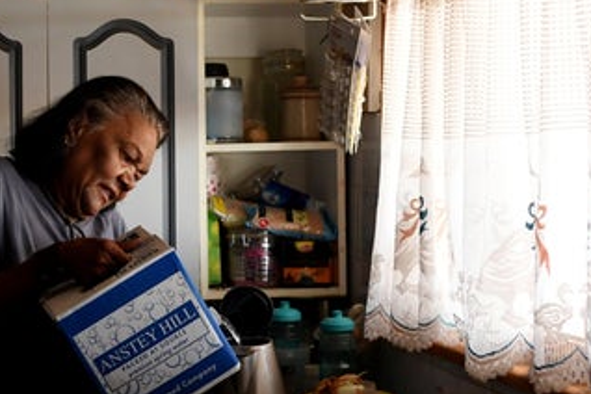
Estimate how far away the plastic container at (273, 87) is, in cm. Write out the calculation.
Edge pixels: (277, 48), (282, 139)
Actual span ≈ 20.0 cm
Span in the image = √((282 - 277)² + (139 - 48)²) = 91 px
Focal length ≈ 1170 px
Distance from the camera = focal length · actual span / span in the image = 1170 · 20.0 / 91 = 257.1 cm
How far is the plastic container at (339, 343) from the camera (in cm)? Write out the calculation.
Edge pixels: (337, 309), (337, 375)
Actual span ≈ 12.5 cm
Span in the image = 375 - 309 = 66 px
Distance from the camera = focal length · actual span / span in the image = 1170 · 12.5 / 66 = 221.6 cm
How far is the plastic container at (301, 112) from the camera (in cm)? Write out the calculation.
Edge pixels: (300, 75), (300, 141)
Actual span ≈ 14.1 cm
Span in the image = 141 - 75 = 66 px
Distance from the camera = focal length · actual span / span in the image = 1170 · 14.1 / 66 = 250.0 cm
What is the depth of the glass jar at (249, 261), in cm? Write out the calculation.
Edge pixels: (252, 228), (252, 286)
Actual span ≈ 12.1 cm
Span in the image = 286 - 228 = 58 px
Distance from the camera = focal length · actual span / span in the image = 1170 · 12.1 / 58 = 244.1 cm
